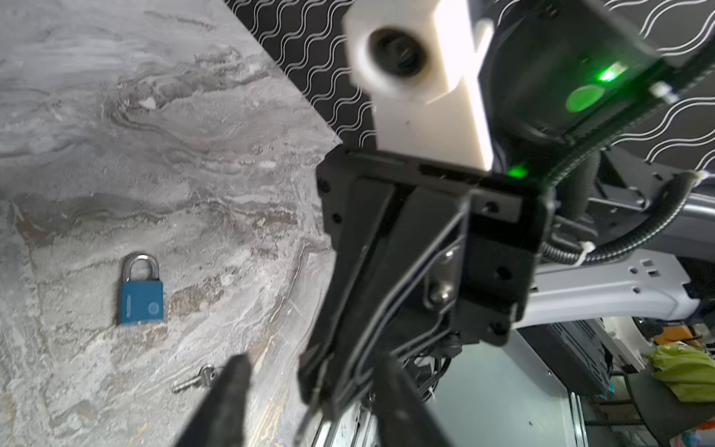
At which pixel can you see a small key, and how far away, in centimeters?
[196, 379], 32.6 centimeters

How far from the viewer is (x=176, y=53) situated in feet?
1.489

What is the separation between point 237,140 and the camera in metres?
0.474

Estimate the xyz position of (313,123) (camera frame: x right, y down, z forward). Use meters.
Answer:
(-0.085, -0.178, 0.620)

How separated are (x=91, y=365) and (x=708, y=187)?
50.1 centimetres

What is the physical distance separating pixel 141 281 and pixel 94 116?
0.184 meters

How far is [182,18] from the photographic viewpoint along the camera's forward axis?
0.489 m

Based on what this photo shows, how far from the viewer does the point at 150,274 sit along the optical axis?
0.327m

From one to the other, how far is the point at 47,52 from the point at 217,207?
0.250 m

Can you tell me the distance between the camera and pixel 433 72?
0.351ft

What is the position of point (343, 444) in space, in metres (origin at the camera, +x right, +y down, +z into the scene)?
(-0.020, 0.227, 0.416)

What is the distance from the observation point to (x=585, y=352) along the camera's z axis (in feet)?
2.798

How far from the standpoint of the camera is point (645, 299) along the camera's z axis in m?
0.370

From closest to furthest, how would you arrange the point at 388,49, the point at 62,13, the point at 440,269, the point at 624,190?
1. the point at 388,49
2. the point at 440,269
3. the point at 624,190
4. the point at 62,13

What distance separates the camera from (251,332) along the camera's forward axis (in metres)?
0.384

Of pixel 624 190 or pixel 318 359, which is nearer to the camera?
pixel 318 359

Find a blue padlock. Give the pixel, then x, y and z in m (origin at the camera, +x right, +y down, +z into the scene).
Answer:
(142, 295), at (-0.200, 0.062, 0.304)

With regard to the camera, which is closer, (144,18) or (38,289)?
(38,289)

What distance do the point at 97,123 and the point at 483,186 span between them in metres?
0.402
